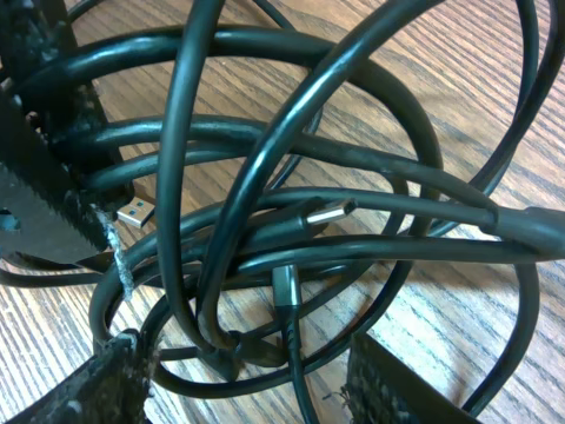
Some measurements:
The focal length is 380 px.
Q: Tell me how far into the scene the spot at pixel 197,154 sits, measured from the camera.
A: 6.9 cm.
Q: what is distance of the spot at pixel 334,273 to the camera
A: 15.1 cm.
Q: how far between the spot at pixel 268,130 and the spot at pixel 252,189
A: 1.0 cm.
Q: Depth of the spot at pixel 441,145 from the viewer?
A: 16.8 cm.
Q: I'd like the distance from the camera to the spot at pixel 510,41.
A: 18.1 cm.
